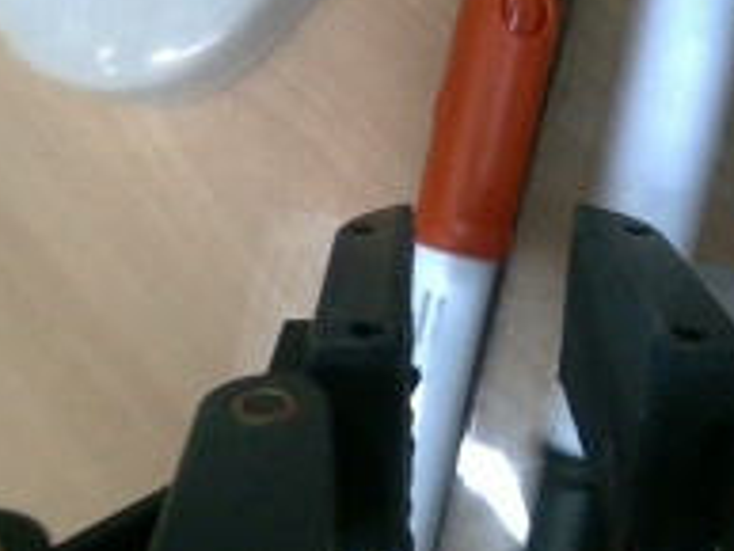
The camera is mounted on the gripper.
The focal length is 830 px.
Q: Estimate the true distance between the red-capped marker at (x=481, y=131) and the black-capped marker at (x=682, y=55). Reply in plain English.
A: The red-capped marker at (x=481, y=131) and the black-capped marker at (x=682, y=55) are 1.3 inches apart.
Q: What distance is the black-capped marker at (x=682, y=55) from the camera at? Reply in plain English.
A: From where the picture was taken, the black-capped marker at (x=682, y=55) is about 4.9 inches away.
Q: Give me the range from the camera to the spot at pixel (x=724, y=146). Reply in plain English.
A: The z-distance from the camera to the spot at pixel (x=724, y=146) is 5.3 inches.
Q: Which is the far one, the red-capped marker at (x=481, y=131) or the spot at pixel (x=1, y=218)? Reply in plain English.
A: From the camera's viewpoint, the farther of the red-capped marker at (x=481, y=131) and the spot at pixel (x=1, y=218) is the spot at pixel (x=1, y=218).
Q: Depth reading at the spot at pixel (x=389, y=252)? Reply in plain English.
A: Seen from the camera, the spot at pixel (x=389, y=252) lies at a depth of 3.8 inches.
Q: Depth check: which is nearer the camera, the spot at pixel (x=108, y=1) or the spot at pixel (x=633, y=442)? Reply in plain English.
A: In this photo, of the spot at pixel (x=108, y=1) and the spot at pixel (x=633, y=442), the one closer to the camera is the spot at pixel (x=633, y=442).
